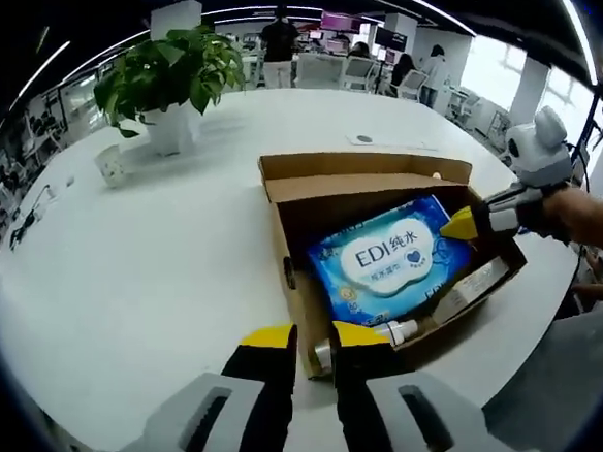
| pixel (415, 142) distance from lens | 0.548 metres |
| excess range of pixel (443, 122) relative to pixel (219, 138) | 0.298 metres |
| camera range gap pixel (390, 90) over pixel (268, 100) | 1.825 metres |
